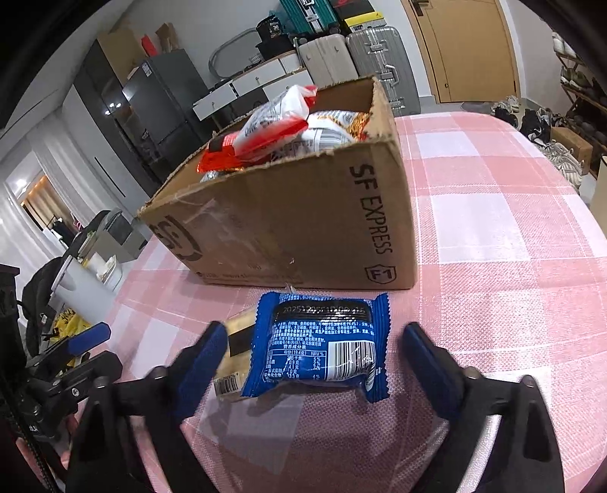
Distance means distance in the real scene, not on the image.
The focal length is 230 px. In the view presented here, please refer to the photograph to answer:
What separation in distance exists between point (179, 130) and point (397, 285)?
2.120 metres

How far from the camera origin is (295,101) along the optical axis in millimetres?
114

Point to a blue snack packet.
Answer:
[322, 345]

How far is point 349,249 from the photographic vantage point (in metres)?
0.115

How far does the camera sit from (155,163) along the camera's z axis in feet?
6.118

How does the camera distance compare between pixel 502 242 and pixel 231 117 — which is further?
pixel 231 117

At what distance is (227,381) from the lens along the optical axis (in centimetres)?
13.5

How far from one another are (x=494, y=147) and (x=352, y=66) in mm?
1395

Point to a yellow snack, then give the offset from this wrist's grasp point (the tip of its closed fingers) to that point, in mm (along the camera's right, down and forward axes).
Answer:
(237, 333), offset (-57, 16, 29)

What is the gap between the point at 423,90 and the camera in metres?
1.422

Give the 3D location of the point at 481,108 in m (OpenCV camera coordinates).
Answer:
(1.368, -1.254, 1.219)

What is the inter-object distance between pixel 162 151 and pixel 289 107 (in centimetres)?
230.0

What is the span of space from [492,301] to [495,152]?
194 mm

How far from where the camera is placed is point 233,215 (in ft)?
0.377

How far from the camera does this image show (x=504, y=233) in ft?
0.437

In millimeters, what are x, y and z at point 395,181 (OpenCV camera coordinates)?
(29, -29, 78)

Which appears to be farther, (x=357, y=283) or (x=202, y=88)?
(x=202, y=88)

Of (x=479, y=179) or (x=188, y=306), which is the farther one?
(x=188, y=306)

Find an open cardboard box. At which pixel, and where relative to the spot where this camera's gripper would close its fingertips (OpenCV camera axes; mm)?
[285, 227], offset (-15, -53, -17)

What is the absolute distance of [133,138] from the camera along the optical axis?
160.6 cm
